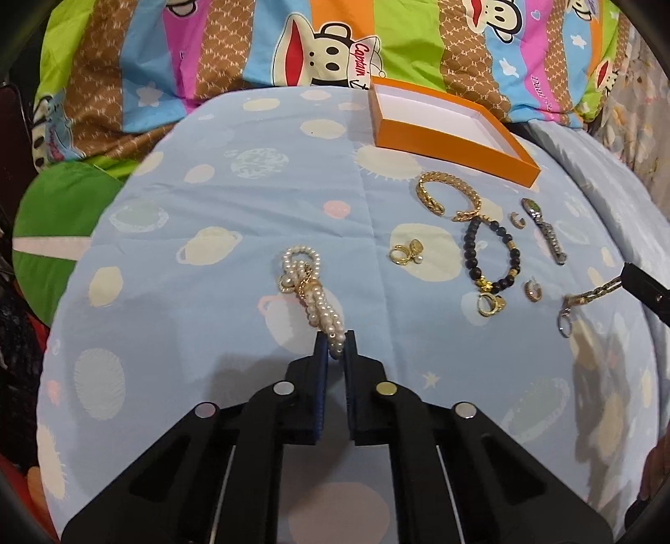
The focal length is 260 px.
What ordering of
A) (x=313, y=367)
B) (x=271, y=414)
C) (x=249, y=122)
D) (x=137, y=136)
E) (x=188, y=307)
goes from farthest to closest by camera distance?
(x=137, y=136) > (x=249, y=122) > (x=188, y=307) > (x=313, y=367) > (x=271, y=414)

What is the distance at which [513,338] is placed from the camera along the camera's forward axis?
0.14 m

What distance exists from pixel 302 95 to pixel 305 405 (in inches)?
15.11

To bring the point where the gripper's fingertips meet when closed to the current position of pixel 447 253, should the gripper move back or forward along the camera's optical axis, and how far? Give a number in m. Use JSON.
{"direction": "forward", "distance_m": 0.037}

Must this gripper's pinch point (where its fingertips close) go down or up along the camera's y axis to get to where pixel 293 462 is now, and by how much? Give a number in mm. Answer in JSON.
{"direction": "down", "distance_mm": 53}

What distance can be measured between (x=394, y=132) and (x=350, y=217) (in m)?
0.12

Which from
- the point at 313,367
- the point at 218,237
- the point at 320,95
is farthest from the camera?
the point at 320,95

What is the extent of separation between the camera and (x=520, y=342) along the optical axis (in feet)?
0.44

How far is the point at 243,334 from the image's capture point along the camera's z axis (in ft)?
0.42

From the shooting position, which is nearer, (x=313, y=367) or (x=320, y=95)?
(x=313, y=367)

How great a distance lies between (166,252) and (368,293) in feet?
0.45

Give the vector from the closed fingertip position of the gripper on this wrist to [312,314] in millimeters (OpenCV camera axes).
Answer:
(-12, -12, 4)

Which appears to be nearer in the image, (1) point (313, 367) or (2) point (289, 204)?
(1) point (313, 367)

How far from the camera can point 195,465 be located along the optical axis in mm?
43

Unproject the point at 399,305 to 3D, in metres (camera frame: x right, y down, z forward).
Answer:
(0.037, 0.019, 0.144)

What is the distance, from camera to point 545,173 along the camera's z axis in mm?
285

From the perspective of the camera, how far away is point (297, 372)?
9.2 cm

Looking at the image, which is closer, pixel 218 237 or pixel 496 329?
pixel 496 329

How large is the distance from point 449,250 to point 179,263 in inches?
7.22

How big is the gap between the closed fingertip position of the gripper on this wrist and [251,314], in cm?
4.7

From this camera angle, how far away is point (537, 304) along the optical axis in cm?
15.0

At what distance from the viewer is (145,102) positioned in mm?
323

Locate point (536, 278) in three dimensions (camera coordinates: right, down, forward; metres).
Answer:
(0.164, 0.006, 0.163)

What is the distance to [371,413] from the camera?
0.233 ft

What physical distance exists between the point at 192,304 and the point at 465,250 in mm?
184

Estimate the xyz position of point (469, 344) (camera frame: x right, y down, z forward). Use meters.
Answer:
(0.079, 0.043, 0.132)

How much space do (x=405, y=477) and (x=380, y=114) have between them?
274 mm
